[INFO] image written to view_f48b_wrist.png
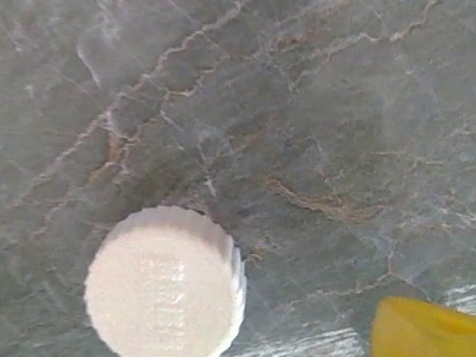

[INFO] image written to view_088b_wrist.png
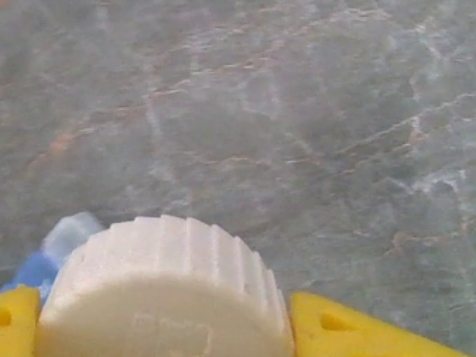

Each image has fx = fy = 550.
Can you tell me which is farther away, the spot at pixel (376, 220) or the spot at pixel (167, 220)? the spot at pixel (376, 220)
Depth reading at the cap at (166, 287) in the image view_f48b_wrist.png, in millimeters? approximately 141mm
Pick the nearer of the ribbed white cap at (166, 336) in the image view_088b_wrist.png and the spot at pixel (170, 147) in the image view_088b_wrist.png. the ribbed white cap at (166, 336) in the image view_088b_wrist.png
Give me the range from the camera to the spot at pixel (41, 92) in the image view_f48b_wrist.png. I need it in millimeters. approximately 143mm
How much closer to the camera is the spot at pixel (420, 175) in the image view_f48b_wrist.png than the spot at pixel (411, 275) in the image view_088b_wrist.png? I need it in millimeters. 141mm
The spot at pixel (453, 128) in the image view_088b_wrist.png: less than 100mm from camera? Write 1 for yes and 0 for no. 0
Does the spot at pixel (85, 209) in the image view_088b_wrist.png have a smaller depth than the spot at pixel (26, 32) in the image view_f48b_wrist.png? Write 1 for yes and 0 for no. 0
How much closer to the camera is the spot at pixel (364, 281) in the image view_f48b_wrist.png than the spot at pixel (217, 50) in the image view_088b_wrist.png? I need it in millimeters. 136mm
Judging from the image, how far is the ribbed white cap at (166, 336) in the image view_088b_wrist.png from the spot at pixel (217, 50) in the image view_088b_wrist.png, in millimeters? approximately 231mm
